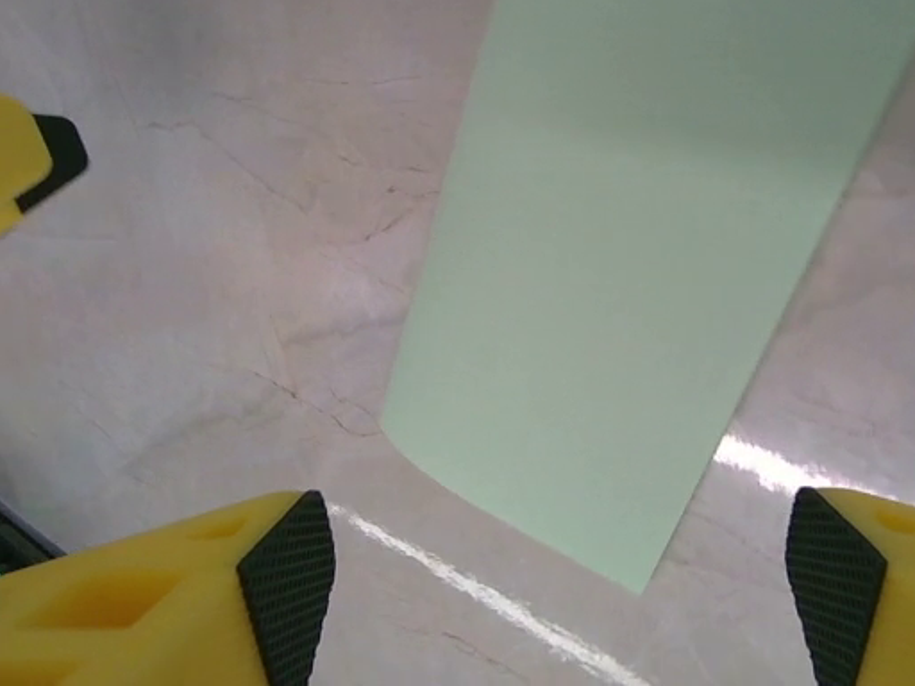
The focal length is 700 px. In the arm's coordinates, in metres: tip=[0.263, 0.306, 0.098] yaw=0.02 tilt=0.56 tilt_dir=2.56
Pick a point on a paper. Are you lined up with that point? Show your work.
Paper: pixel (681, 150)
Going straight down, the gripper lands at: (725, 353)
Offset right in the picture ≈ -0.011 m
Offset up in the picture ≈ 0.048 m
Picture right, in the arm's axes = (cos(yaw), sin(yaw)) = (cos(0.02), sin(0.02)) = (1.000, 0.020)
Picture up, in the arm's axes = (-sin(yaw), cos(yaw)) = (-0.020, 1.000)
Move = offset right * picture right + offset up * picture up = -0.011 * (1.000, 0.020) + 0.048 * (-0.020, 1.000) = (-0.012, 0.048) m
Goal = tip + move = (0.263, 0.306) + (-0.012, 0.048) = (0.251, 0.354) m
Distance to move = sqrt((-0.012)^2 + 0.048^2) = 0.049 m
Lined up (within 0.02 m)? 0.049 >= 0.02, so no
